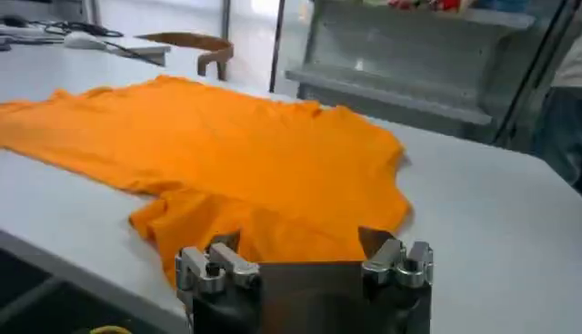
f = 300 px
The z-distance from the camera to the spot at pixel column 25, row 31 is 1005 millimetres.
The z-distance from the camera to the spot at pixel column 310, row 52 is 1710 millimetres.
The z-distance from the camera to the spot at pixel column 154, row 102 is 555 millimetres.
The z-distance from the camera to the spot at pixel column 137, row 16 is 2306 millimetres.
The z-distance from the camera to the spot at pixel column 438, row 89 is 1541 millimetres.
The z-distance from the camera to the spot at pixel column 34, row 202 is 268 millimetres.
